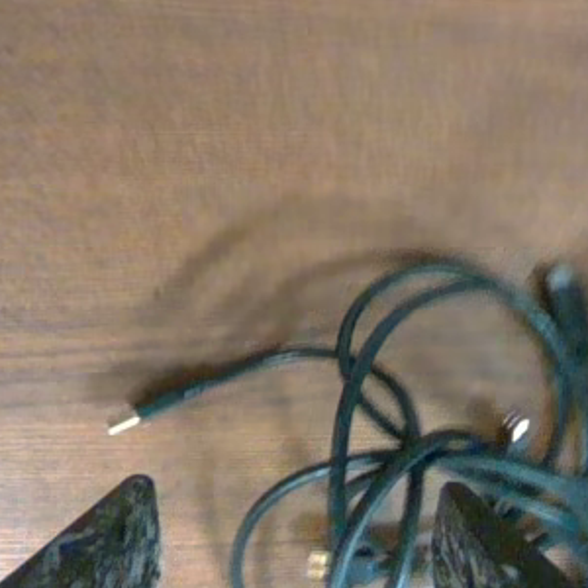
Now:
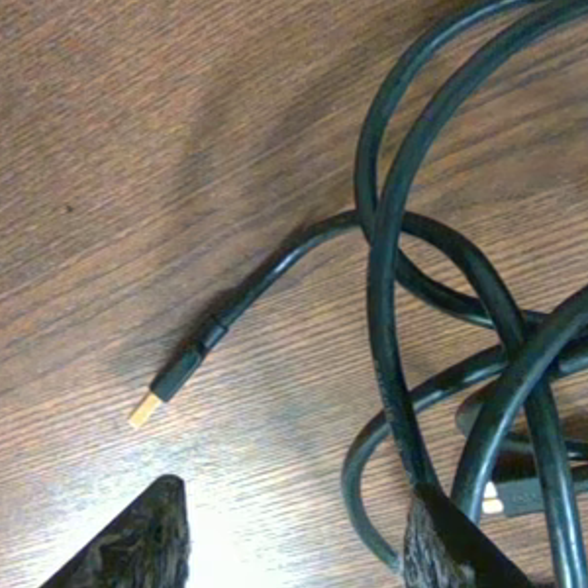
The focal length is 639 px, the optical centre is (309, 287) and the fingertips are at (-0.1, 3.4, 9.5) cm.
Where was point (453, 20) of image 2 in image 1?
[410, 267]
